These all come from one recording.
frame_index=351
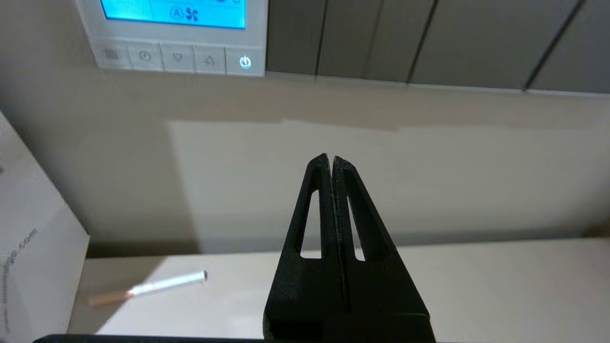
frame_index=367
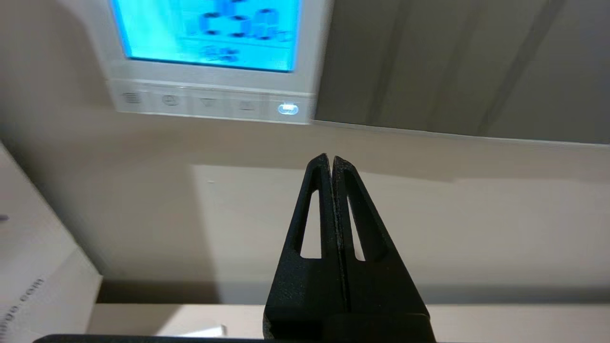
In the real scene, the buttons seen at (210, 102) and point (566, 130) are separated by 176 mm, point to point.
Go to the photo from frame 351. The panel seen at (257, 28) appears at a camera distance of 155 mm.
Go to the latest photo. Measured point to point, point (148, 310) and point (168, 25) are 216 mm apart.
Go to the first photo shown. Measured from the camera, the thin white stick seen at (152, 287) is 249 mm away.
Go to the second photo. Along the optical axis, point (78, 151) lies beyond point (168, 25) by 56 mm.
